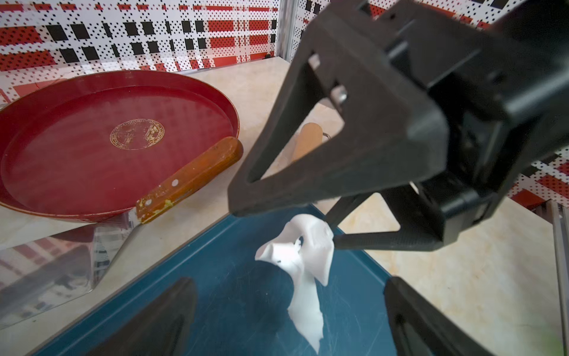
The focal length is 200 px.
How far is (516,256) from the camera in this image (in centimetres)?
28.1

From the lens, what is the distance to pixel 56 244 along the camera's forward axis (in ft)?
0.638

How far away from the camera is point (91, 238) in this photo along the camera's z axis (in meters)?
0.202

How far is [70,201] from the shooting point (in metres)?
0.219

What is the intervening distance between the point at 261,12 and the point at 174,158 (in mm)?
487

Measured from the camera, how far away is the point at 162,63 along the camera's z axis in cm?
46.1

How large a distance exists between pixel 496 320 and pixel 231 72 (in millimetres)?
601

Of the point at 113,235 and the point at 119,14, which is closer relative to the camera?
the point at 113,235

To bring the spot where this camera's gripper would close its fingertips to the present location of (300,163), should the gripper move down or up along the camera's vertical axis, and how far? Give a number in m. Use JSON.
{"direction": "up", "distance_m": 0.054}

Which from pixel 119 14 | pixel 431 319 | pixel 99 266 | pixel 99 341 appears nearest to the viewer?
pixel 431 319

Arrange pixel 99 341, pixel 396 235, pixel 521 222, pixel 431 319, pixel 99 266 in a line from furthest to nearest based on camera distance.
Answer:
pixel 521 222
pixel 99 266
pixel 99 341
pixel 396 235
pixel 431 319

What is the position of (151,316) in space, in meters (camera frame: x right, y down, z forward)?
(-0.049, 0.048, 0.072)

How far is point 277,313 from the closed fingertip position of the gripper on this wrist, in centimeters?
11.2

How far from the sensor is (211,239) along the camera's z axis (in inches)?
8.57

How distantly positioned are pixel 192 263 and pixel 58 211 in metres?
0.153

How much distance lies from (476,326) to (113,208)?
410 millimetres

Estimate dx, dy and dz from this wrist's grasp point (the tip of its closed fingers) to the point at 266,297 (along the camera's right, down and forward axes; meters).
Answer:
(-0.020, 0.058, 0.096)

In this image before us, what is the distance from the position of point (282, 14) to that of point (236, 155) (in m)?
0.587

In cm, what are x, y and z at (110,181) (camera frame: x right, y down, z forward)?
(-21.8, 0.6, 24.5)

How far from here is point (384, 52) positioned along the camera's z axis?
0.183 ft

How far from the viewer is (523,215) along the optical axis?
1.106 feet

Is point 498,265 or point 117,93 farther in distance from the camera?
point 117,93

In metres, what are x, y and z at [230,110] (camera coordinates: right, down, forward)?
(-0.102, -0.108, 0.355)

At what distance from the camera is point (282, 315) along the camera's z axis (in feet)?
0.601

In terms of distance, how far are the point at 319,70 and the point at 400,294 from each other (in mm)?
87

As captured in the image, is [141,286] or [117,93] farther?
[117,93]

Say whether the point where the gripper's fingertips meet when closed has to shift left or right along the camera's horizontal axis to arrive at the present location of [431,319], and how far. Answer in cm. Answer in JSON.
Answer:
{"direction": "right", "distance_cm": 4.8}
